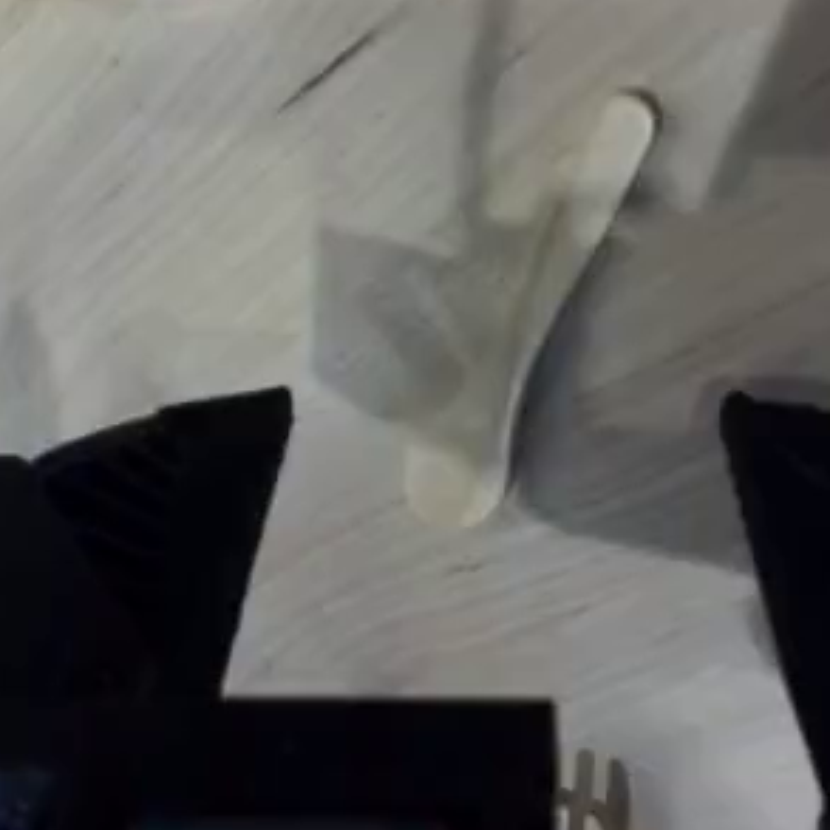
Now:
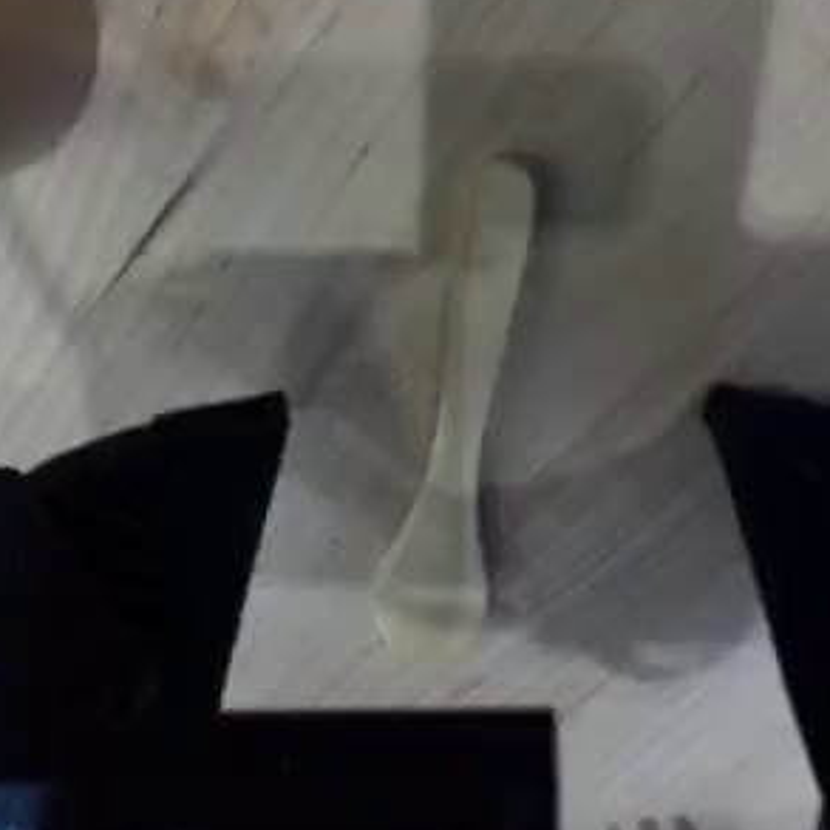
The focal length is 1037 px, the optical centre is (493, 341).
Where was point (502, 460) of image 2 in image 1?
[558, 370]
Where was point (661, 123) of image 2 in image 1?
[789, 102]
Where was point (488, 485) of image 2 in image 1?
[535, 391]
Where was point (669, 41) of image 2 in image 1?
[820, 27]
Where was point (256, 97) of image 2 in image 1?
out of view
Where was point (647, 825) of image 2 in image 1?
[583, 754]
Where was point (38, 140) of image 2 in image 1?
out of view
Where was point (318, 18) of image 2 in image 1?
out of view
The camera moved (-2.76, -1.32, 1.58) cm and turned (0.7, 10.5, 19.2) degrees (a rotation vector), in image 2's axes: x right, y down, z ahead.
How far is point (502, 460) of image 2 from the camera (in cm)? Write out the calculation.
Match in image 1: (558, 370)
Lens distortion: small
With the camera's turn undone = (558, 370) rotated by (-0.7, -10.5, -19.2) degrees = (379, 391)
Disparity in x = 379 − 502 = -123 px
Pixels from centre = 379 − 493 = -114 px
Depth = (focal length × move right − pixels from centre × move ahead) / disparity = (1037 × (-2.76) − (-114) × 1.58) / (-123) = (-2862.12 − (-180.12)) / (-123) = -2682 / (-123) = 21.8 cm
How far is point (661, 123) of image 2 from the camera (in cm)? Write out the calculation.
Match in image 1: (789, 102)
Lens distortion: small
With the camera's turn undone = (789, 102) rotated by (-0.7, -10.5, -19.2) degrees = (506, 71)
Disparity in x = 506 − 661 = -155 px
Pixels from centre = 506 − 493 = 13 px
Depth = (focal length × move right − pixels from centre × move ahead) / disparity = (1037 × (-2.76) − 13 × 1.58) / (-155) = (-2862.12 − 20.54) / (-155) = -2882.66 / (-155) = 18.6 cm
